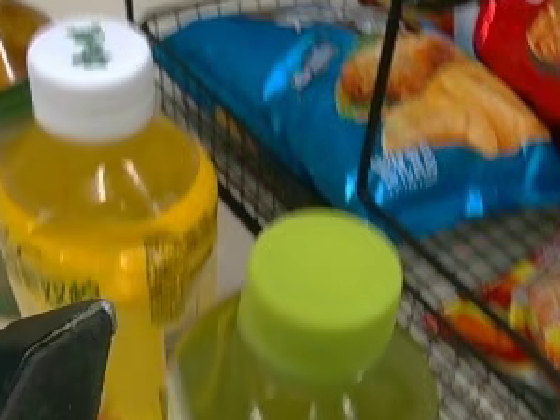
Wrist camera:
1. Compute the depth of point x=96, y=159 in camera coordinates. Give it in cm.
18.7 centimeters
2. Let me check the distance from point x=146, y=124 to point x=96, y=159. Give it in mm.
16 millimeters
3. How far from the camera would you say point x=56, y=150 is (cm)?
18.9 centimeters
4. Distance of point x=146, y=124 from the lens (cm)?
18.6 centimeters
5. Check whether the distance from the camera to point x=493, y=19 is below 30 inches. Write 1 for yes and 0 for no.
1
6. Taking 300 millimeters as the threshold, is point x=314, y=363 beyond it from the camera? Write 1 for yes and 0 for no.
0
